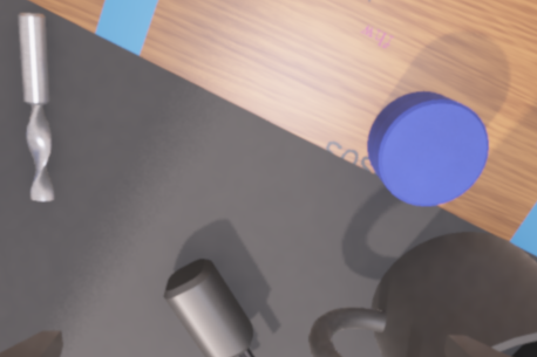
> How far ahead of the fingertips, along the approach axis, is the plug?
0.085 m
> The plug, relative to the gripper: left side or right side?
Left
> What is the forward (approach-axis) distance from the jaw tips to the drill bit?
0.108 m
> camera image wise should i go up or down to be aiming at the spot at pixel (160,112)
Up
> How far must you still advance to be level with the mug?
0.052 m
> The cylinder located at (427,148): nearer than 0.07 m to the end effector's fingertips? Reply YES or NO.
NO
> how much left or right till im lined up with the mug
0.081 m right
> Where does the drill bit sit, left or right, with respect to the gripper?
Left
